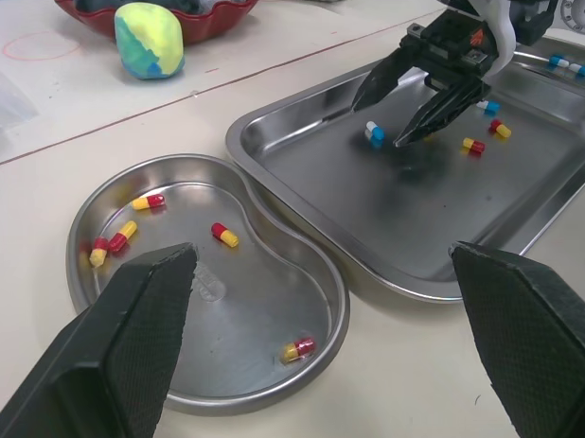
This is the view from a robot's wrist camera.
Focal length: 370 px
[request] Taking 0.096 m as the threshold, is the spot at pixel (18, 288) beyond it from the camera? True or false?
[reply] True
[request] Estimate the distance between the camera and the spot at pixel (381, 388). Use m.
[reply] Around 0.167 m
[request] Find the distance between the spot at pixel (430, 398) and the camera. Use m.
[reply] Around 0.164 m
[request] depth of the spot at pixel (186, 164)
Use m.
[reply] Around 0.261 m
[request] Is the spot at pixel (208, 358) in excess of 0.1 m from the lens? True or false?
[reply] True
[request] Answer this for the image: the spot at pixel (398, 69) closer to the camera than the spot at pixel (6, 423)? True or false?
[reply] False
